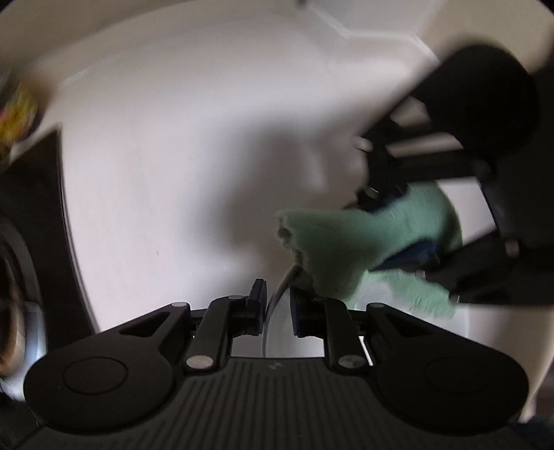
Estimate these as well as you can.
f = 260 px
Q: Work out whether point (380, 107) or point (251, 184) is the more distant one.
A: point (380, 107)
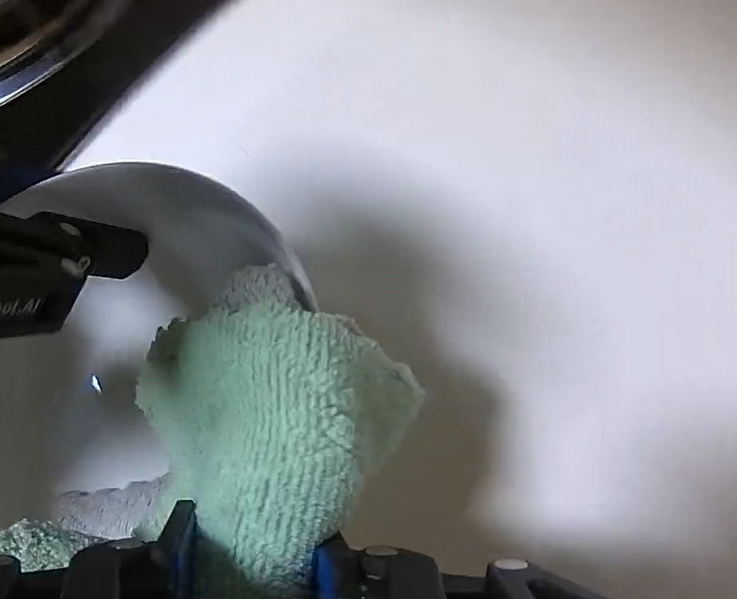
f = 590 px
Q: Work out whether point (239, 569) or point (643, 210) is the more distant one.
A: point (643, 210)
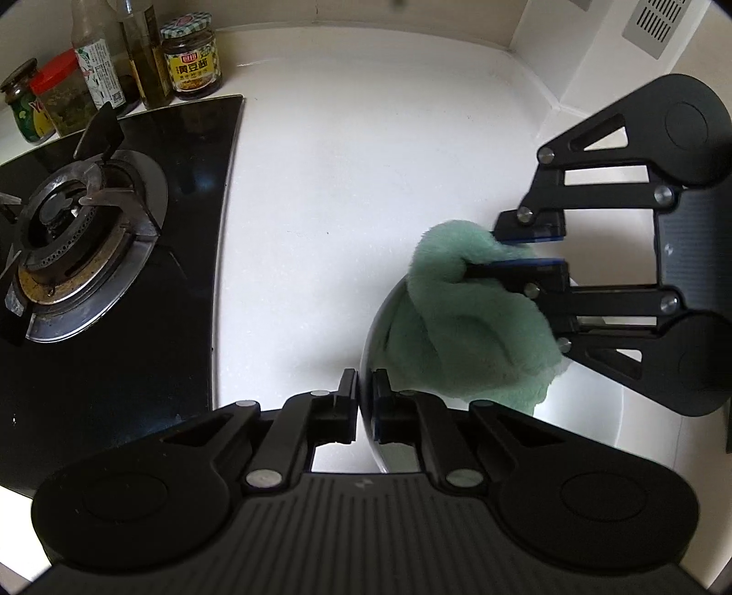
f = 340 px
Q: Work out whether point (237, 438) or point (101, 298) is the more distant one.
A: point (101, 298)
